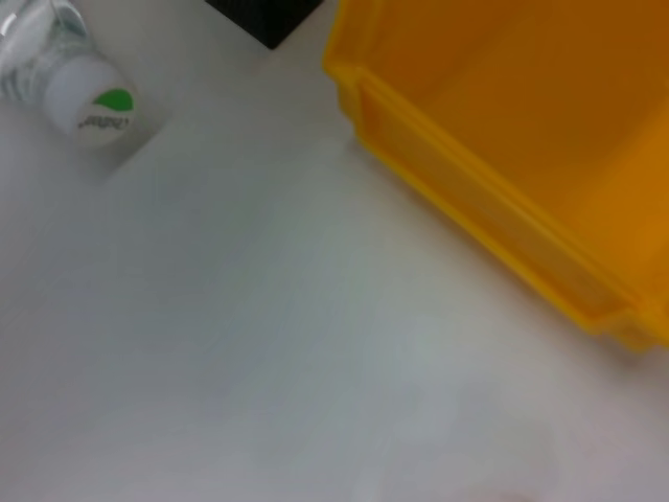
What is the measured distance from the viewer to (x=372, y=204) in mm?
259

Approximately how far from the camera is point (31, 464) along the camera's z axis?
0.753 feet

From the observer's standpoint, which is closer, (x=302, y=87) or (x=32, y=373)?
(x=32, y=373)

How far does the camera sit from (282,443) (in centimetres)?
22.8

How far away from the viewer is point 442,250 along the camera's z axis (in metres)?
0.250

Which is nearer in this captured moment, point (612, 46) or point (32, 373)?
point (32, 373)

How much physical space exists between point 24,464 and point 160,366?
2.26 inches

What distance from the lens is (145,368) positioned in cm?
24.0

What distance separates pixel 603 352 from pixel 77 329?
7.80 inches

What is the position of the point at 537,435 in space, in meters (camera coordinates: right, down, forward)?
(0.069, 0.065, 0.225)

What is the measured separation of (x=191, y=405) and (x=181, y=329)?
0.095ft

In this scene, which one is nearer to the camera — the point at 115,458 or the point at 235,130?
the point at 115,458

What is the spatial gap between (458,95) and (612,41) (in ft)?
0.235

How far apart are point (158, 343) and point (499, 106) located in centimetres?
16.9

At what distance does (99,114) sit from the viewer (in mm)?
239

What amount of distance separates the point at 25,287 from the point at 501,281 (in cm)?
18.7

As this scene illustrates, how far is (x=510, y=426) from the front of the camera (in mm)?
227

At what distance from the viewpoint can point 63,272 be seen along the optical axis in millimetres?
254

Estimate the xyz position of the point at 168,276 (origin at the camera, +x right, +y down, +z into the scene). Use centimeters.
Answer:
(-6.9, 1.0, 25.2)

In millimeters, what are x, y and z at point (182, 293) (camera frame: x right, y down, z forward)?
(-63, 16, 249)

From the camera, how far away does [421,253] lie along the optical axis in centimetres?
25.0
